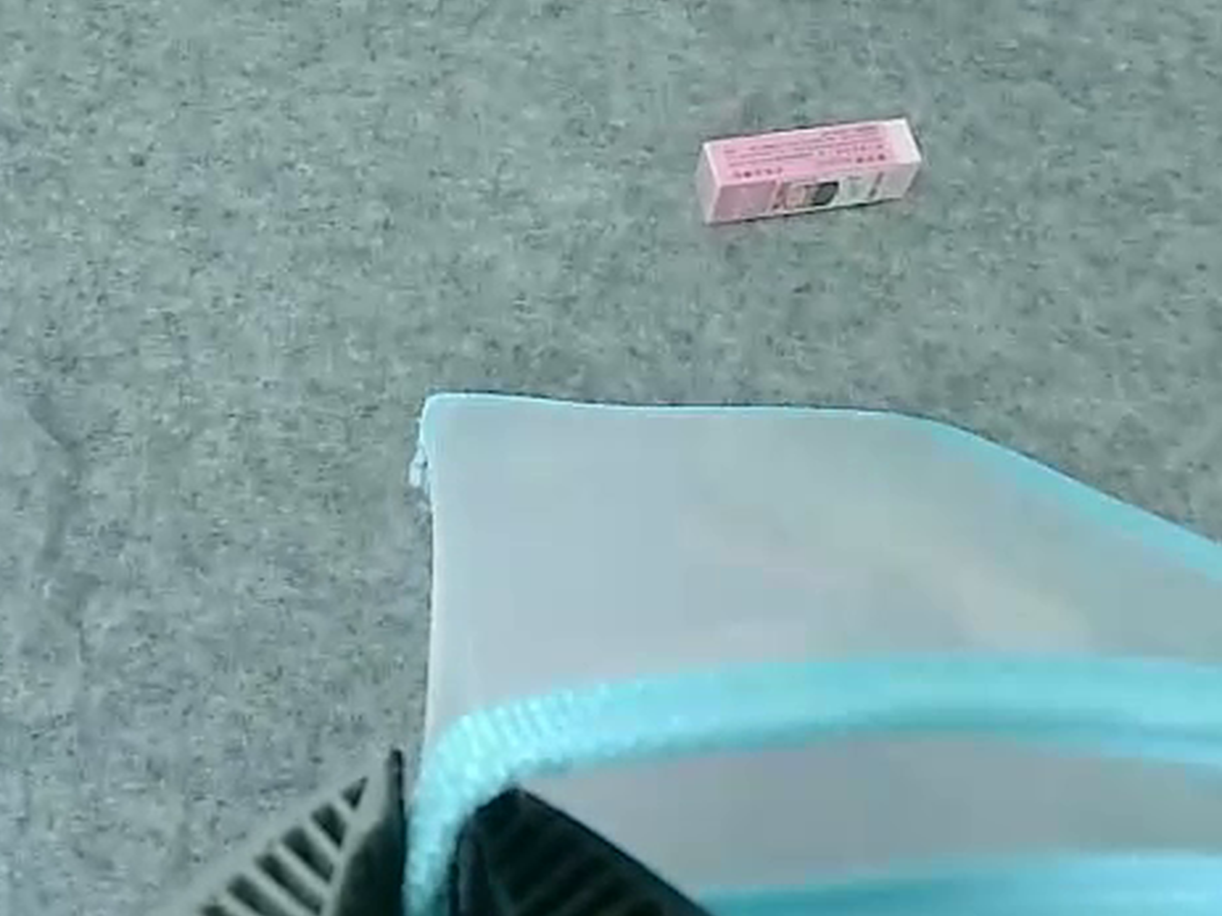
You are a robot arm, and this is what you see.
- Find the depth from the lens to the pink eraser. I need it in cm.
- approximately 30.6 cm
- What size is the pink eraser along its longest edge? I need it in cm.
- approximately 5.7 cm
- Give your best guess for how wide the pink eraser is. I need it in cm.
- approximately 2.0 cm
